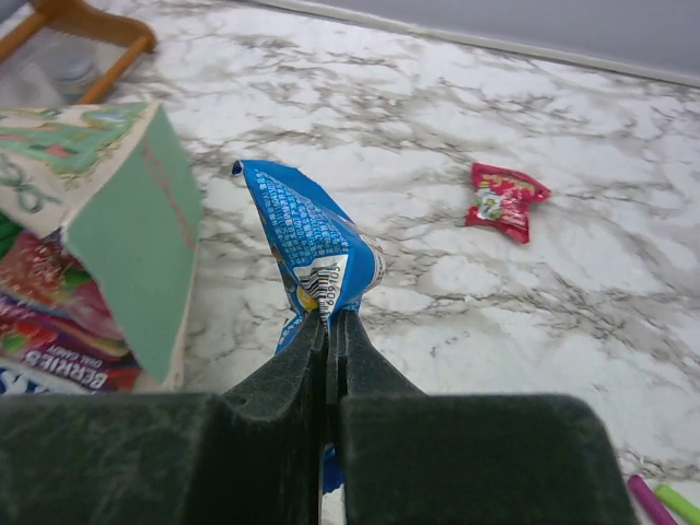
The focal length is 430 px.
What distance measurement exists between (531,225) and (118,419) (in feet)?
1.560

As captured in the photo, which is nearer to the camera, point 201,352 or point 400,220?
point 201,352

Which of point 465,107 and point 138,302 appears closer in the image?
point 138,302

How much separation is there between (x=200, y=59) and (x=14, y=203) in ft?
1.575

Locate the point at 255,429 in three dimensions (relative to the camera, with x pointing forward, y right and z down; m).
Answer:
(0.042, -0.009, 0.016)

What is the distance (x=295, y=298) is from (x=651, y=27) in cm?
67.0

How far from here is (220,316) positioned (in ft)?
1.329

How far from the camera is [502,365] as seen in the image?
0.384 meters

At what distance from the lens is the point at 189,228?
360 mm

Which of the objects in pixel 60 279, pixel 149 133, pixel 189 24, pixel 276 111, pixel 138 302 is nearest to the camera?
pixel 138 302

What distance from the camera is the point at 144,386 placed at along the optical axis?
1.102ft

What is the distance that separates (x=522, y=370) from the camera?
0.382 metres

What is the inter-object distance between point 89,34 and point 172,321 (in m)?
0.541

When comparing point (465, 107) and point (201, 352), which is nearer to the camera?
point (201, 352)

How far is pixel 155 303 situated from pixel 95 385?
0.093 metres

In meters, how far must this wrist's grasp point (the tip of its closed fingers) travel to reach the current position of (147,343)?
0.150

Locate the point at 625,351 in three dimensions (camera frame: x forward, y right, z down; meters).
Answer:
(0.390, 0.250, 0.080)

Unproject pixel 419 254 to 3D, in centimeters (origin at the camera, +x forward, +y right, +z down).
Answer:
(44.0, 6.9, -1.0)

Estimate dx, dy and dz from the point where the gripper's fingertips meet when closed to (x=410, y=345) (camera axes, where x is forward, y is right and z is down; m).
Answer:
(0.243, 0.060, 0.055)

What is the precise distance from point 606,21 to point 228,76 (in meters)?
0.512

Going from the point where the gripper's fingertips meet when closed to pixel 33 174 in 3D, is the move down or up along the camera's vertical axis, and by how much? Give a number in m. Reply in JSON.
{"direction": "up", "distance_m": 0.060}

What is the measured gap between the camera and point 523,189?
441 millimetres

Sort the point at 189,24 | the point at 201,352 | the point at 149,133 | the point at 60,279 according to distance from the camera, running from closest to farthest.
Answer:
the point at 60,279, the point at 149,133, the point at 201,352, the point at 189,24

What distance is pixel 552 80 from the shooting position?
0.573m

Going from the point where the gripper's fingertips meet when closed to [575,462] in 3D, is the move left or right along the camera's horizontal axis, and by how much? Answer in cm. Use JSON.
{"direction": "right", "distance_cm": 2.3}

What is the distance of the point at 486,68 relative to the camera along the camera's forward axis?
584mm

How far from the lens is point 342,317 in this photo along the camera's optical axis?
132mm
